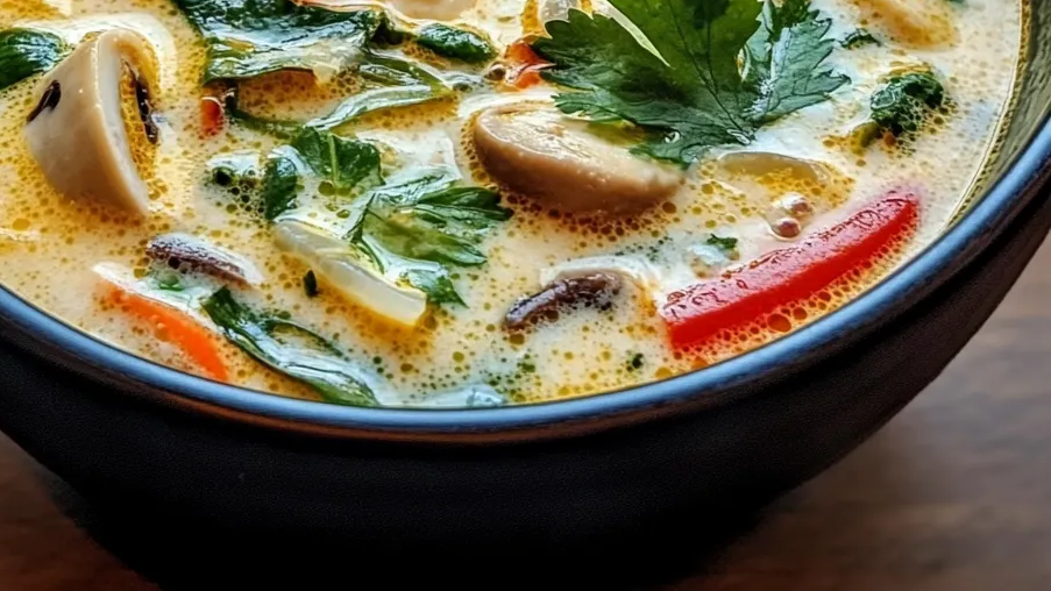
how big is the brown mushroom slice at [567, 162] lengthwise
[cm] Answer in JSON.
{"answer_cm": 2.6}
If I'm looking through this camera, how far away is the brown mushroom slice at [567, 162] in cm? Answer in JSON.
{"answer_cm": 32.8}
